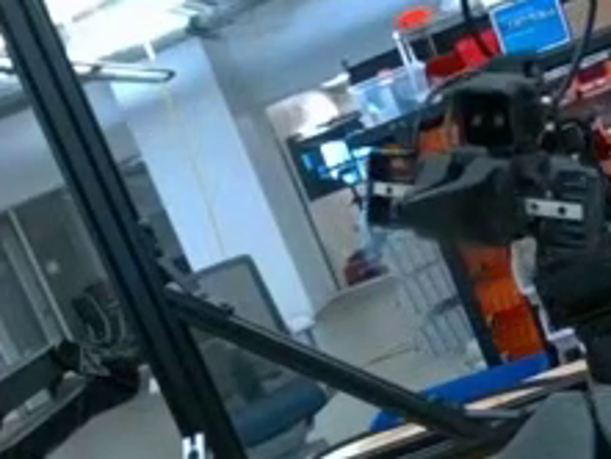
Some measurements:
At what distance from the camera does point (194, 214) appear?
[1] 5.03 m
[2] 15.41 m
[3] 26.98 m
[4] 8.80 m
1

I'd like the distance from the camera to point (211, 410).
[1] 0.81 m
[2] 0.49 m
1

Report the point-to-point distance between point (529, 147) and point (194, 214).
[1] 4.49 m
[2] 6.59 m
1

Depth estimate for point (529, 147), please.
[1] 0.24 m
[2] 0.60 m
[3] 0.38 m
[4] 0.95 m
2

Please verify whether the lens is less than 0.3 m from point (510, 164).
[1] Yes
[2] No
2

Compute the depth of point (136, 327) in camera coordinates.
[1] 0.09 m
[2] 0.39 m
[3] 0.19 m
[4] 0.80 m
4

